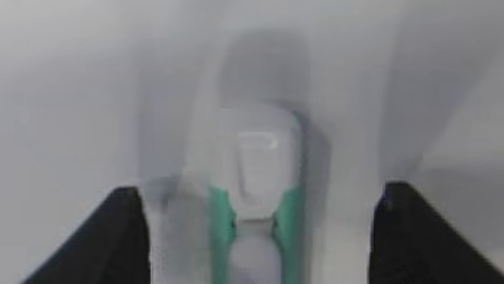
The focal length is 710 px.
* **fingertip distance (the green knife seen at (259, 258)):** 1 centimeter
